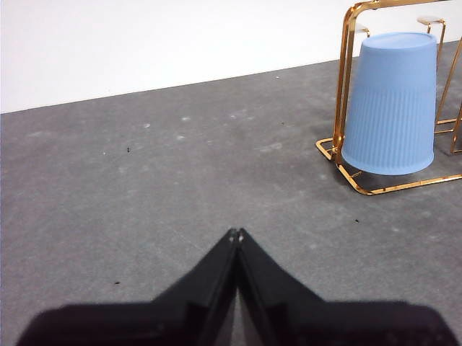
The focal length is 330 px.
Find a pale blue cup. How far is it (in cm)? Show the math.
Location: (390, 118)
Opposite edges: (386, 174), (392, 32)
Span in the image = √((392 − 386)² + (174 − 32)²) = 142 px
Physical span ≈ 12.0 cm
Depth = focal length × physical span ÷ span in the image = 330 × 12.0 ÷ 142 = 27.9 cm
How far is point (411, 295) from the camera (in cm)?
23.8
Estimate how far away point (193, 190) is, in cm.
37.0
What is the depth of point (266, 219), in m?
0.320
